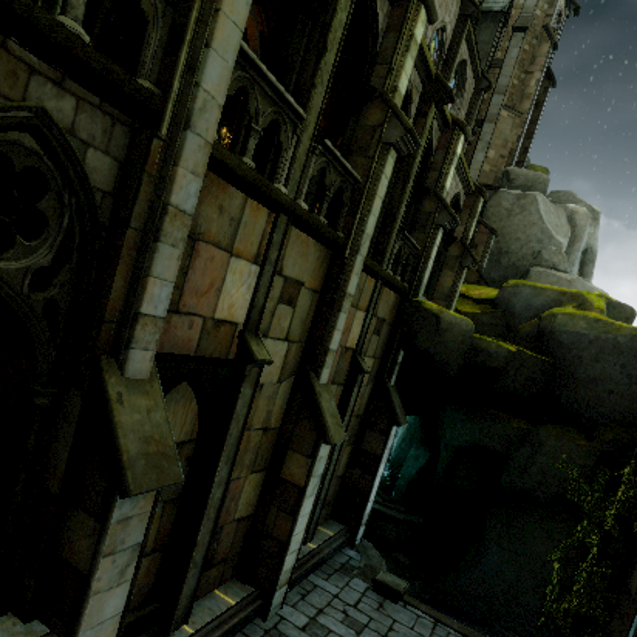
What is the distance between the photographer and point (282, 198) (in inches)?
335

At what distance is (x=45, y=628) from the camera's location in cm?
548

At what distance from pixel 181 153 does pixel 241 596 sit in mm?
9413

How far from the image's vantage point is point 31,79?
178 inches

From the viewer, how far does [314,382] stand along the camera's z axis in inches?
432

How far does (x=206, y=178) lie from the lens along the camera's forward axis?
6.96 metres

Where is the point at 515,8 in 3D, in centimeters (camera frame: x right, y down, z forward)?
(1147, -1826, 3242)

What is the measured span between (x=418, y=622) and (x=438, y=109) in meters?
14.0

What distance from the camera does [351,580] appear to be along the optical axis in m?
14.0

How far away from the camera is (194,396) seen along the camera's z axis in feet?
26.0

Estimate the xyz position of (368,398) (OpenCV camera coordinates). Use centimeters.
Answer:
(161, 274, 1669)

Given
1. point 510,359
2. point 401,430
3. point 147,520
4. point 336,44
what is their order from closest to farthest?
point 147,520
point 336,44
point 510,359
point 401,430

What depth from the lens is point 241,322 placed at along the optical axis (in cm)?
867

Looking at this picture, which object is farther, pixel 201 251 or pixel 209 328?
pixel 209 328

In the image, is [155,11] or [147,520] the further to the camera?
[147,520]

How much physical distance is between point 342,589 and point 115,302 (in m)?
11.3

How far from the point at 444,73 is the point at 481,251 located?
8963mm

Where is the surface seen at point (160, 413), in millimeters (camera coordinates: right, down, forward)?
(-2037, 1225, 6054)

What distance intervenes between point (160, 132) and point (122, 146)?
0.45 m

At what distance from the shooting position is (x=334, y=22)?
347 inches

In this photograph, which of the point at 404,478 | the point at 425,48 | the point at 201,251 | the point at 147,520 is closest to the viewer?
the point at 147,520

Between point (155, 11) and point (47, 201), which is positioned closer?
point (47, 201)

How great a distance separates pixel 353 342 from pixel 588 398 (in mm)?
10794
